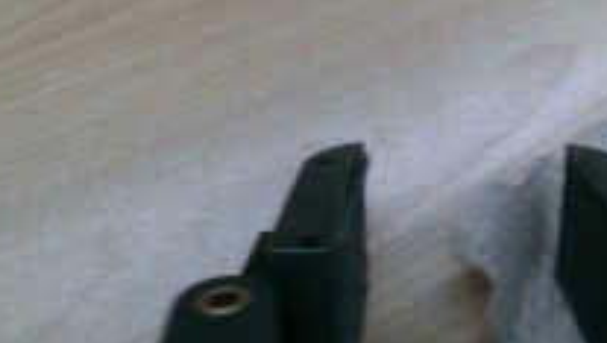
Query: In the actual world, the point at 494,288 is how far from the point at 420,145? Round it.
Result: The real-world distance between the point at 494,288 and the point at 420,145 is approximately 3 centimeters.
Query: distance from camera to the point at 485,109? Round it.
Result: From the viewpoint of this photo, the point at 485,109 is 12 centimeters away.
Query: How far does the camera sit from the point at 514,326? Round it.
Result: The depth of the point at 514,326 is 9 centimeters.
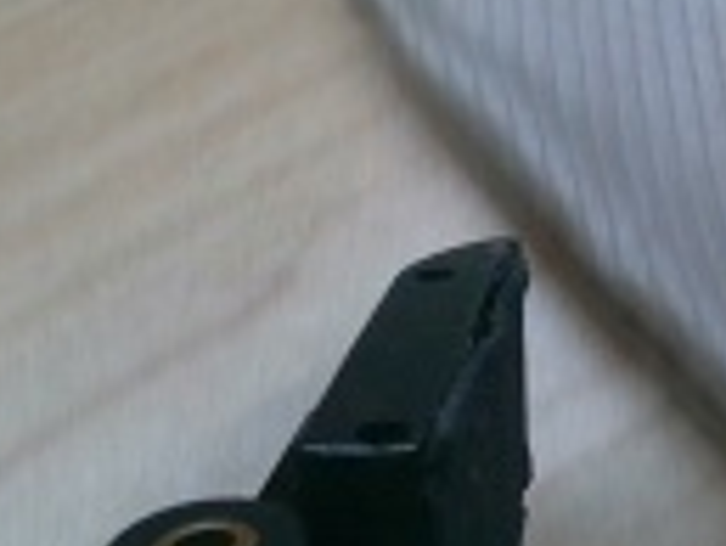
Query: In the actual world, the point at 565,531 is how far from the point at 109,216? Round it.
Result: The real-world distance between the point at 565,531 and the point at 109,216 is approximately 6 centimeters.
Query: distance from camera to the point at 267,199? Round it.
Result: From the viewpoint of this photo, the point at 267,199 is 14 centimeters away.
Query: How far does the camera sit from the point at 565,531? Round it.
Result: The depth of the point at 565,531 is 12 centimeters.
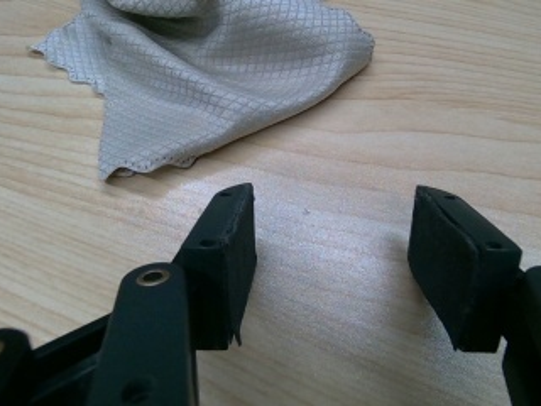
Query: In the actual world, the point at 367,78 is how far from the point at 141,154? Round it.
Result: The real-world distance between the point at 367,78 and the point at 141,154 is approximately 9 centimeters.
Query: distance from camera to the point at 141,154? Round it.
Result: From the viewpoint of this photo, the point at 141,154 is 13 centimeters away.
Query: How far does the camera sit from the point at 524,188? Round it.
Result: The depth of the point at 524,188 is 11 centimeters.
